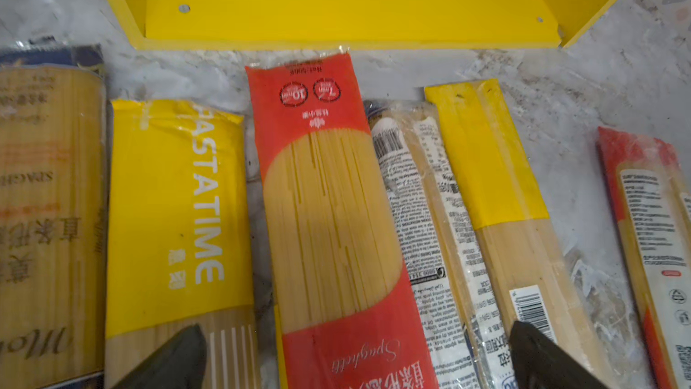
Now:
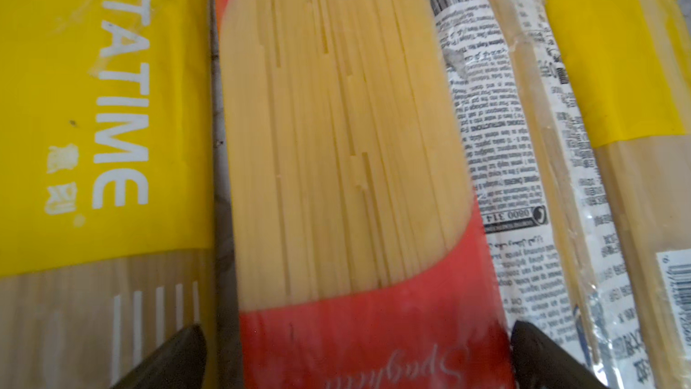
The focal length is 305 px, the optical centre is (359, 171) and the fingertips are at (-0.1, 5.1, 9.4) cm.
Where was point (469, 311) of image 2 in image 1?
[400, 322]
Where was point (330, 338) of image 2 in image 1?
[331, 340]
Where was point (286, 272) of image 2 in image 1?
[308, 310]
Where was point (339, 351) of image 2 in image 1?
[336, 347]
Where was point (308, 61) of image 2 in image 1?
[315, 200]
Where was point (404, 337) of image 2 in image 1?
[368, 337]
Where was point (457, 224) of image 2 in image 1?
[393, 280]
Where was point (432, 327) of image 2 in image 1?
[381, 330]
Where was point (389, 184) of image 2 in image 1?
[358, 261]
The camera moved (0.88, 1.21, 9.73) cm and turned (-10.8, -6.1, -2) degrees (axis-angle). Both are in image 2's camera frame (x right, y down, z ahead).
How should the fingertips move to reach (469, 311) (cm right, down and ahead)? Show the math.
Match in image 1: (400, 322)
Lens distortion: small, but non-square pixels can throw off triangulation
Estimated depth ≈ 8.4 cm
Right of the camera ≈ 3.0 cm
Down from the camera ≈ 3.6 cm
From the fingertips = (right, down, depth) - fingertips = (3.0, 3.6, 8.4) - (-0.1, 5.1, 9.4) = (3.1, -1.5, -1.0) cm
Between the fingers? maybe
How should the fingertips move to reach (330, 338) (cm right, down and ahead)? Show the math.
Match in image 1: (331, 340)
Lens distortion: small, but non-square pixels can throw off triangulation
Estimated depth ≈ 7.7 cm
Right of the camera ≈ -0.7 cm
Down from the camera ≈ 3.9 cm
From the fingertips = (right, down, depth) - fingertips = (-0.7, 3.9, 7.7) - (-0.1, 5.1, 9.4) = (-0.6, -1.2, -1.7) cm
Between the fingers? maybe
